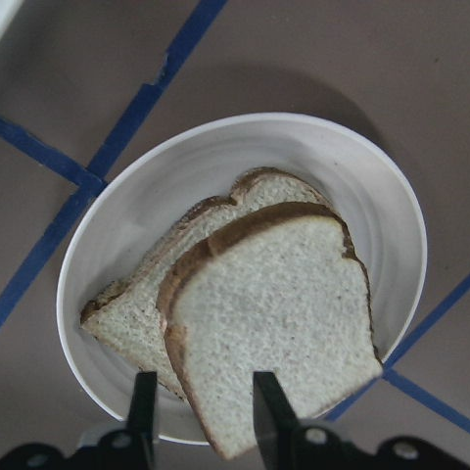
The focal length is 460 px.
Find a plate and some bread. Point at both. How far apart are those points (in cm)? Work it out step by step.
Plate: pixel (196, 165), depth ≈ 21.7 cm
Bread: pixel (270, 294), depth ≈ 21.4 cm
Difference across the image ≈ 7.0 cm
Depth difference = 21.7 − 21.4 = 0.3 cm
Distance = √(difference across the image² + depth difference²) = √(7.0² + 0.3²) = 7.0 cm
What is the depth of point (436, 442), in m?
0.358
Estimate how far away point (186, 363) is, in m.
0.215
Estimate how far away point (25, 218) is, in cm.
22.7
